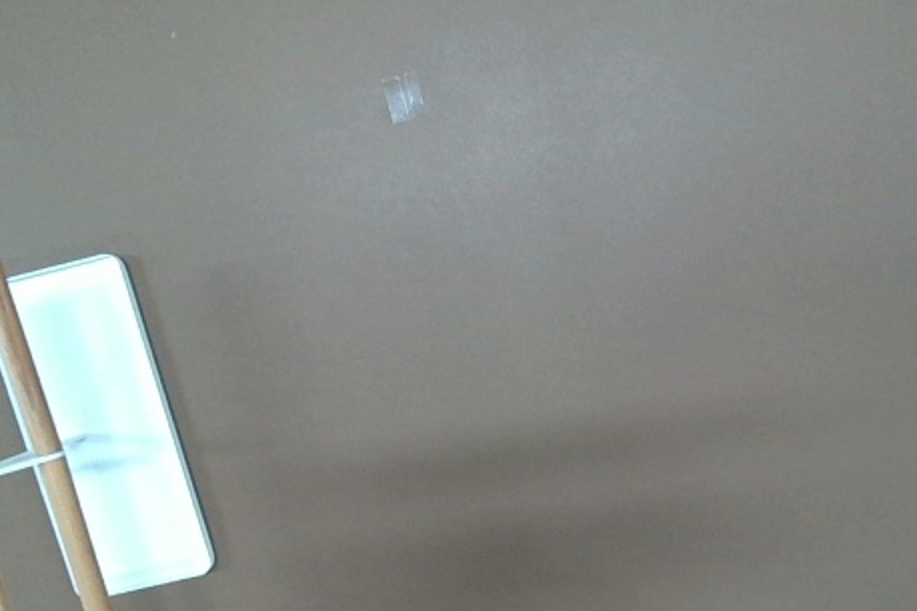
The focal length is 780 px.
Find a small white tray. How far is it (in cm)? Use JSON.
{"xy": [79, 311], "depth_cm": 55.2}
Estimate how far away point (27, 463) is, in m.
0.452
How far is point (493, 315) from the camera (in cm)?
55.2
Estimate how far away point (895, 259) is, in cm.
54.3
